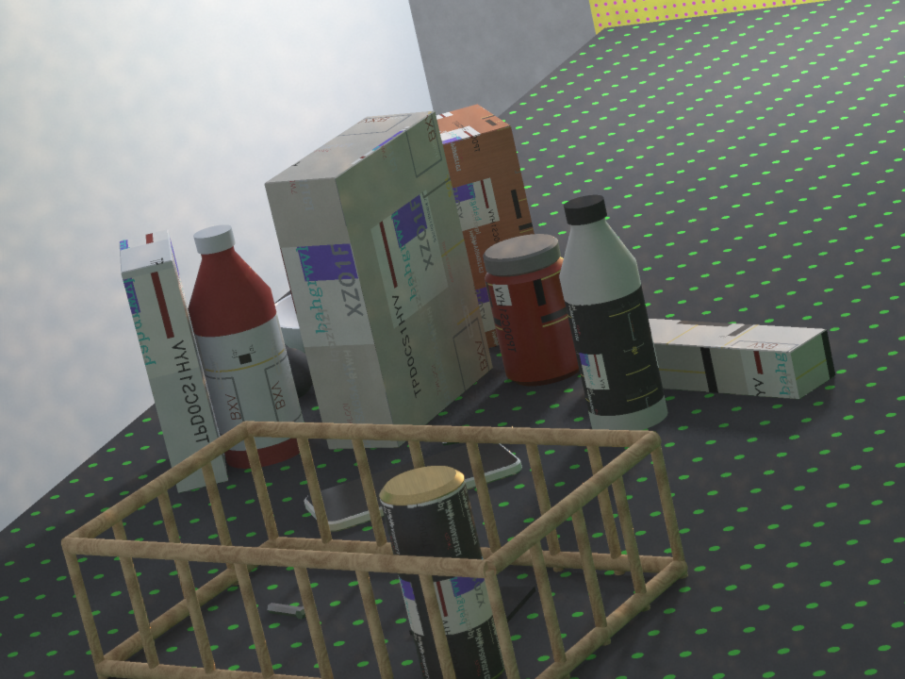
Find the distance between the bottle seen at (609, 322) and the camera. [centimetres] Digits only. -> 228
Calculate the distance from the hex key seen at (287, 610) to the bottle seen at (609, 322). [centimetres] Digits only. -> 34
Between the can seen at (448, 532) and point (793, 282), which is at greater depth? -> point (793, 282)
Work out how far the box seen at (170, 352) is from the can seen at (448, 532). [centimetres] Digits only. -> 52
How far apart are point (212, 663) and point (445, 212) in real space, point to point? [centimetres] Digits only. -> 56
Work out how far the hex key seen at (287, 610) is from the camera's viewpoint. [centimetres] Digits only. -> 211
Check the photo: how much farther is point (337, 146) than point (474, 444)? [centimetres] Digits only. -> 32
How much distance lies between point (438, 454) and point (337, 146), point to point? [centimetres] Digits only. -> 26
